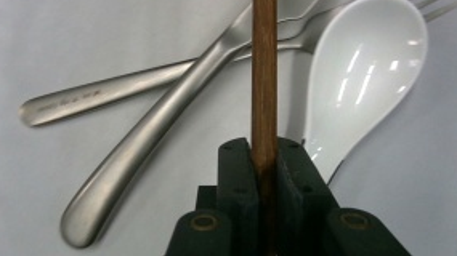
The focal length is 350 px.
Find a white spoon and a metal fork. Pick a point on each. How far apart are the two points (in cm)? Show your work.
White spoon: at (372, 47), depth: about 14.2 cm
Metal fork: at (58, 106), depth: about 15.6 cm
Gap in the image plane: about 13.7 cm
Depth gap = 15.6 - 14.2 = 1.4 cm
Distance = sqrt(gap in the image plane^2 + depth gap^2) = sqrt(13.7^2 + 1.4^2) = 13.8 cm
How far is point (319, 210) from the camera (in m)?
0.075
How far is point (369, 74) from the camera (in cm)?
14.3
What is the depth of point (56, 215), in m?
0.154
